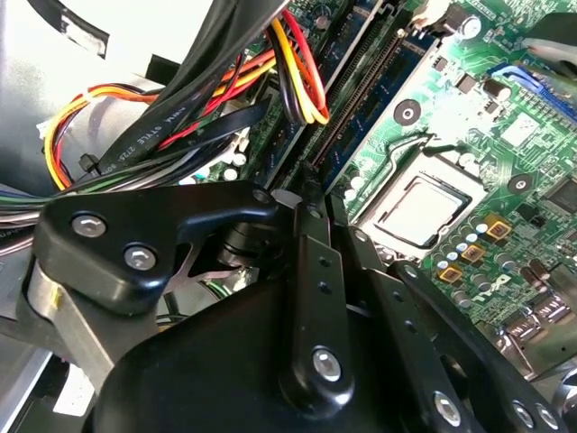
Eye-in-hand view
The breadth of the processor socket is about 5.4 cm.
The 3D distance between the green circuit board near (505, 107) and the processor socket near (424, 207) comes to 5.6 cm.
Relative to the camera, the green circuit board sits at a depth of 15.6 cm.
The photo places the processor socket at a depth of 17.9 cm.
